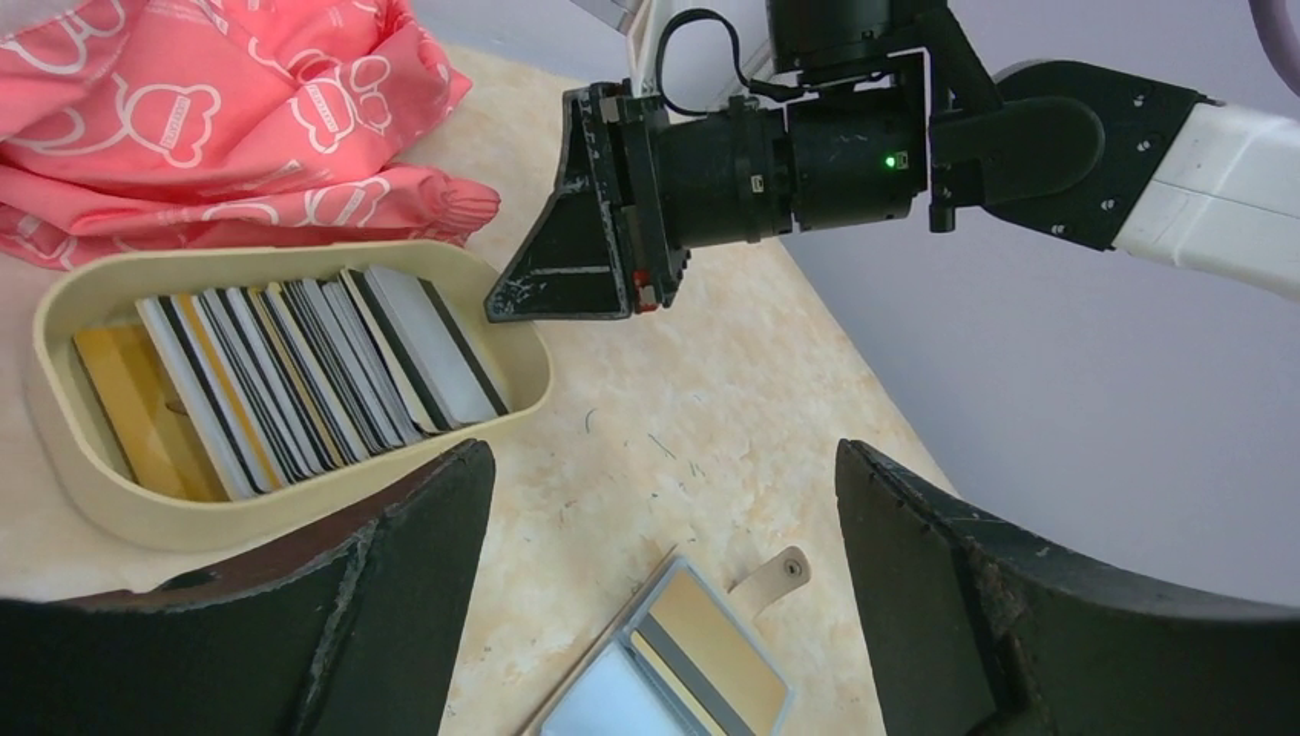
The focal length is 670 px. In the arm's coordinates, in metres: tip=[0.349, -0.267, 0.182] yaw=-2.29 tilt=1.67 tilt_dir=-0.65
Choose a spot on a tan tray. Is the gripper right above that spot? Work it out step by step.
Tan tray: at (160, 522)
Going straight down, the gripper lands at: (393, 689)
Offset right in the picture ≈ -0.092 m
Offset up in the picture ≈ 0.022 m
Picture right, in the arm's axes = (cos(yaw), sin(yaw)) = (cos(-2.29), sin(-2.29)) = (-0.659, -0.752)
Picture up, in the arm's axes = (-sin(yaw), cos(yaw)) = (0.752, -0.659)
Move = offset right × picture right + offset up × picture up = -0.092 × (-0.659, -0.752) + 0.022 × (0.752, -0.659) = (0.077, 0.055) m
New position = tip + move = (0.349, -0.267) + (0.077, 0.055) = (0.426, -0.212) m
Length of the move = √(0.077² + 0.055²) = 0.095 m
Lined up (within 0.02 m)? 0.095 ≥ 0.02, so no
